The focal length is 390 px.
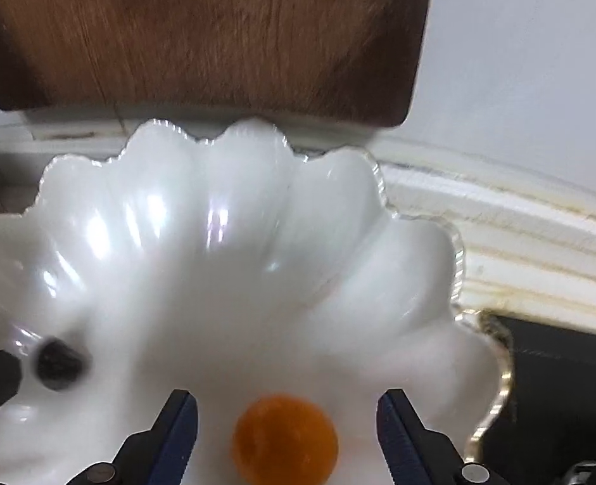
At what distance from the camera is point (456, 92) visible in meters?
0.181

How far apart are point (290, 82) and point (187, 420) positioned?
0.458ft

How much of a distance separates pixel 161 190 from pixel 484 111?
18.9 centimetres

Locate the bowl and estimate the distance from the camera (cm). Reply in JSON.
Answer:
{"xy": [256, 261], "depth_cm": 22.6}

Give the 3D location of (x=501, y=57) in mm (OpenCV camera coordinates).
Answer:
(98, -93, 157)

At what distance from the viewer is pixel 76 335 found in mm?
198

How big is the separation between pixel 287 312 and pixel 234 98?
11.5 centimetres

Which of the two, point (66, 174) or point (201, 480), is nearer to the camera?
point (201, 480)

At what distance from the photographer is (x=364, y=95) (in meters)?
0.159

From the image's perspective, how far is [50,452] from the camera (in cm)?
15.7

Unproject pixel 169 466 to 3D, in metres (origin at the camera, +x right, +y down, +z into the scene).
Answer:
(-0.030, 0.052, 0.077)

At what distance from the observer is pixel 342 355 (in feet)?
0.632

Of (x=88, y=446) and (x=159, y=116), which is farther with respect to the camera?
(x=159, y=116)

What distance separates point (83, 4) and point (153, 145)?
0.096m

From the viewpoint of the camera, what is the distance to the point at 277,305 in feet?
0.697

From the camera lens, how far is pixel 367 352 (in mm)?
187

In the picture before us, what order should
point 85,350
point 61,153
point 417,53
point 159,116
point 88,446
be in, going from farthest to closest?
point 61,153 > point 159,116 > point 85,350 > point 88,446 > point 417,53

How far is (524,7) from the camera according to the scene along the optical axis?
132 millimetres
